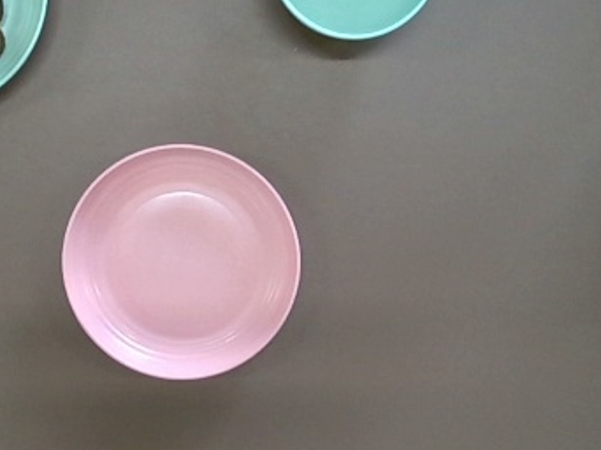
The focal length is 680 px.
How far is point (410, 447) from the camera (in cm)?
61.4
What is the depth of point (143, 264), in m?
0.592
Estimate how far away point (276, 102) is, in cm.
58.1
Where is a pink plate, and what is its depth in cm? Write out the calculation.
Location: (183, 262)
Edges: (62, 261), (301, 261)
Apparent size = 301 - 62 = 239 px
Physical size ≈ 20.0 cm
Depth = focal length · physical size / apparent size = 680 · 20.0 / 239 = 56.9 cm
